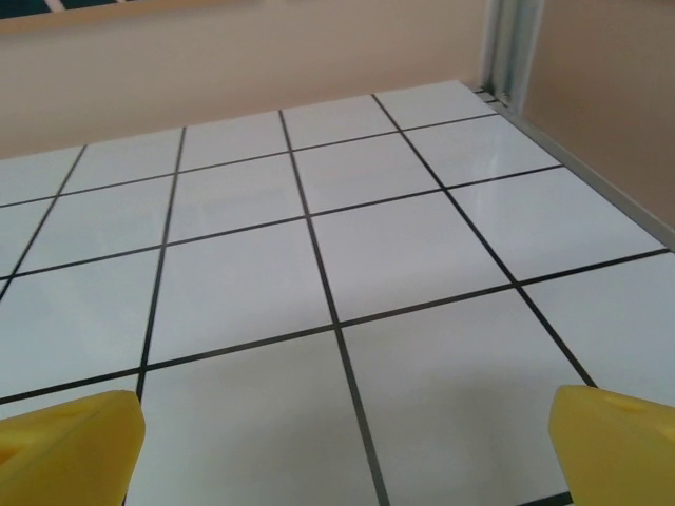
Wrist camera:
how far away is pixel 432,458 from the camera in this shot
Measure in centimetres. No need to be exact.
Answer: Approx. 16 centimetres
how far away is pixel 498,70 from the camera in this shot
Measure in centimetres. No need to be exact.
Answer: Approx. 46 centimetres
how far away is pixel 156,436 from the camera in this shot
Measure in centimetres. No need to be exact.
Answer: Approx. 18 centimetres
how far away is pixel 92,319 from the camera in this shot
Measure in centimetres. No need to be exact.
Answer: Approx. 24 centimetres
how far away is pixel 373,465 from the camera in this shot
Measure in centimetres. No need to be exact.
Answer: Approx. 16 centimetres
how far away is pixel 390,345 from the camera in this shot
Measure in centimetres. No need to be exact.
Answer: Approx. 20 centimetres
